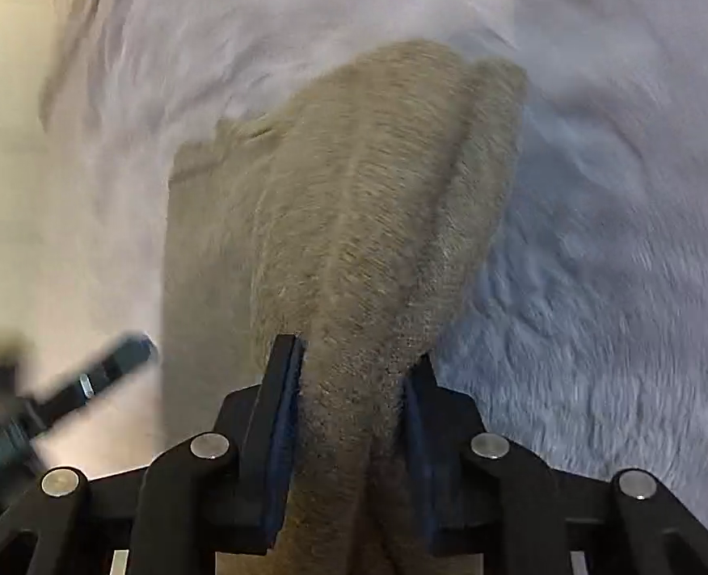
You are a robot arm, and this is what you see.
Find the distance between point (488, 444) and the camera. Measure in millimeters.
80 mm
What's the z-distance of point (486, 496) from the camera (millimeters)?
74 mm
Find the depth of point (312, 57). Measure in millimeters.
175 mm
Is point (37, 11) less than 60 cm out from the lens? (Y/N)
N
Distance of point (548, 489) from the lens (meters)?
0.069 m
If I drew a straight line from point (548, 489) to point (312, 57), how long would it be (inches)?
6.5 in
